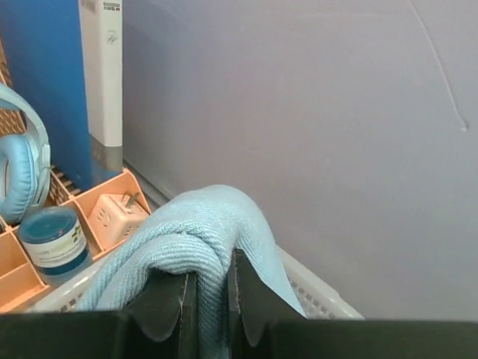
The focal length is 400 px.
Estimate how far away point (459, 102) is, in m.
0.29
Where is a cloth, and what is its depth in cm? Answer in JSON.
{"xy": [192, 234], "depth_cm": 11.3}
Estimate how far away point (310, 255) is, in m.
0.49
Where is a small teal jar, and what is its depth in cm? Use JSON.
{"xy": [51, 234], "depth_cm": 42.6}
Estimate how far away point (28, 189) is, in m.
0.47
